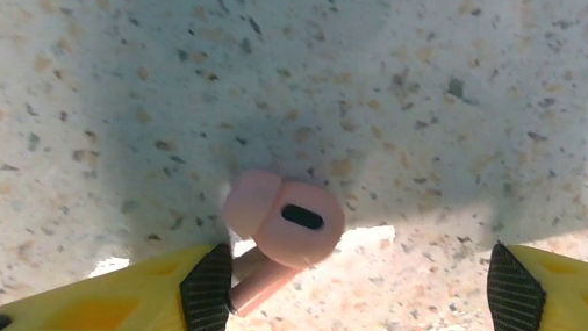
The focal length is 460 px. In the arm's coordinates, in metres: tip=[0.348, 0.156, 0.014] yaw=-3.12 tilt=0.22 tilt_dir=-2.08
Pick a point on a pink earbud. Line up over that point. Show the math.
Pink earbud: at (295, 220)
Spot straight below the gripper: (357, 257)
Offset right in the image ≈ -0.012 m
Offset up in the image ≈ 0.015 m
Image right, in the arm's axes = (cos(yaw), sin(yaw)) = (cos(-3.12), sin(-3.12)) = (-1.000, -0.022)
Image up, in the arm's axes = (-sin(yaw), cos(yaw)) = (0.022, -1.000)
Move = offset right × image right + offset up × image up = -0.012 × (-1.000, -0.022) + 0.015 × (0.022, -1.000) = (0.012, -0.015) m
Target = tip + move = (0.348, 0.156) + (0.012, -0.015) = (0.360, 0.141) m
Distance to move = √(0.012² + (-0.015)²) = 0.019 m
Lined up already (within 0.02 m)? 0.019 < 0.02, so yes
